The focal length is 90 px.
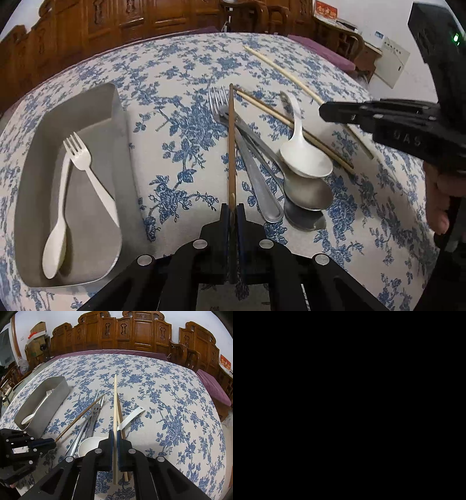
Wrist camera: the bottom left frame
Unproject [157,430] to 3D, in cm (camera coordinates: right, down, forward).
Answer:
(8.7, 5.2, 17.8)

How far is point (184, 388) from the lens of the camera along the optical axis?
0.28 meters

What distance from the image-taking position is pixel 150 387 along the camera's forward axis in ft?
0.91

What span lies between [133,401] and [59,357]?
160.5 cm

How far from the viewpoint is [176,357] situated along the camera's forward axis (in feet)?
1.89

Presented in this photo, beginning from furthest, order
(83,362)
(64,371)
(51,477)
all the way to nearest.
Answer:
(83,362)
(64,371)
(51,477)

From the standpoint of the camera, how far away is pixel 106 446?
8.5 centimetres

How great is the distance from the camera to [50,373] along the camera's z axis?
0.44 meters

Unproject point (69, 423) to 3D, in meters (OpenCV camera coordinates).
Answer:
(-0.112, 0.043, 0.198)

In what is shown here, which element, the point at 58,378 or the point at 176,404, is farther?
the point at 58,378

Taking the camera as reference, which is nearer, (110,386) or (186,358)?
(110,386)

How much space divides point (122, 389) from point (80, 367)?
0.29 meters

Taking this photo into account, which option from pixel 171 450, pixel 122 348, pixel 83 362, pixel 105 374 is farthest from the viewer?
pixel 122 348

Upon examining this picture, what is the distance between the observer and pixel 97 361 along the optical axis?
44.8cm

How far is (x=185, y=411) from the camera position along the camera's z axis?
0.20 meters

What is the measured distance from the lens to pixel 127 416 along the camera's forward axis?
0.21 metres

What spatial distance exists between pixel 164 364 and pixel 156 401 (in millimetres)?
314

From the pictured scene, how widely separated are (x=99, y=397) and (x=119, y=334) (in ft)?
3.68

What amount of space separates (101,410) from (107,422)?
38 mm

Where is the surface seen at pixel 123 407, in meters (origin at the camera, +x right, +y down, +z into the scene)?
(0.018, 0.005, 0.225)

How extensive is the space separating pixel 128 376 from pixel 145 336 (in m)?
0.96

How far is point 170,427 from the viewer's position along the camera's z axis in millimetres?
180

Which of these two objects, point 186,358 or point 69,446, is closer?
point 69,446
